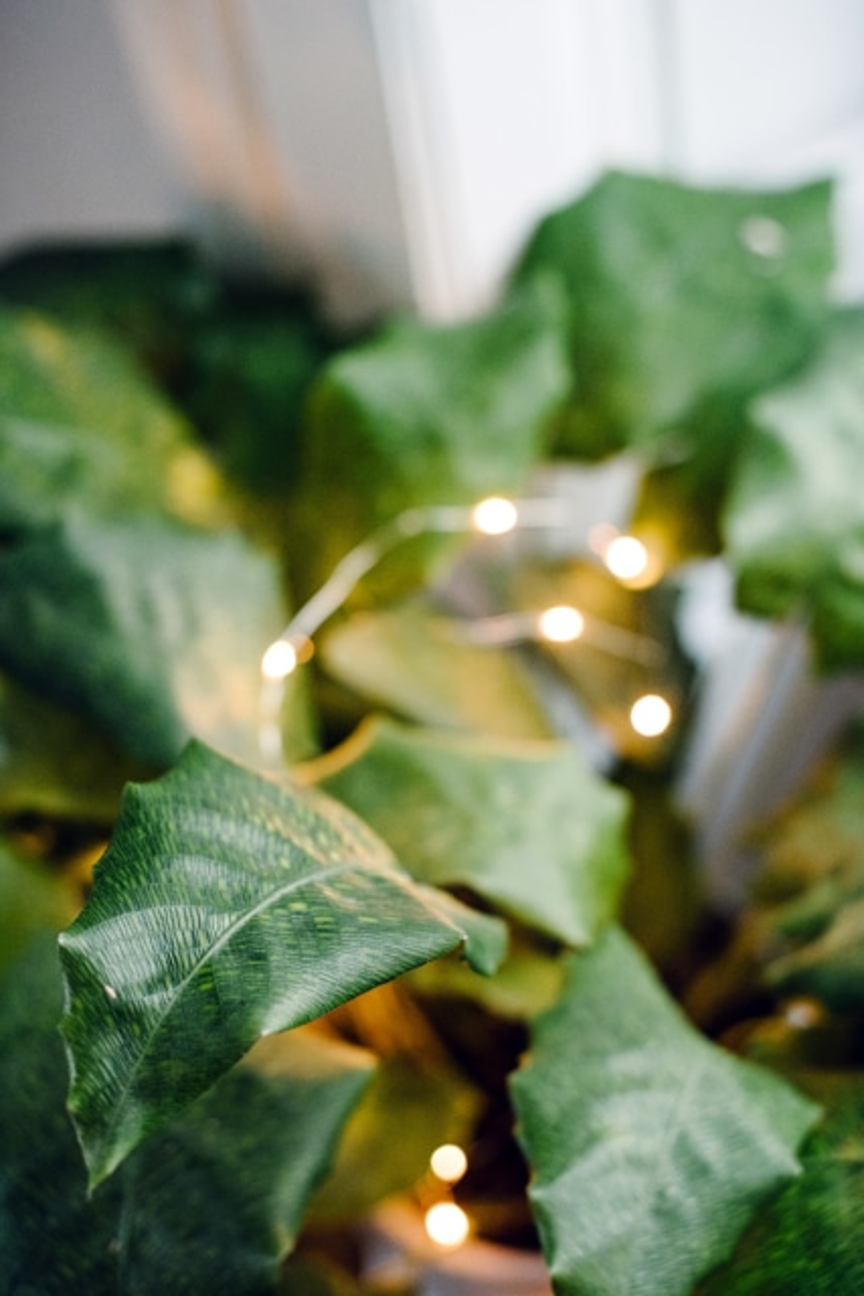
The large green leaf at (227, 938) — depth (mm)? Format: JSON
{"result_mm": 306}

Looking at this photo, what's the depth of the illuminated leaf at (492, 821) (mm)? Format: JSON
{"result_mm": 419}

From the camera, how far is the surface at (490, 339) (mm)? Format: JSON
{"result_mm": 482}

Do you think the surface at (102, 1017) or the surface at (711, 420) is closer to the camera? Format: JSON
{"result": "surface at (102, 1017)"}

Next, the distance between the large green leaf at (227, 938) and the illuminated leaf at (492, 821). (Unit: mm) Format: JSON
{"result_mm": 127}

Quick one: depth of the surface at (144, 845) (mm)? Format: JSON
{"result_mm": 317}

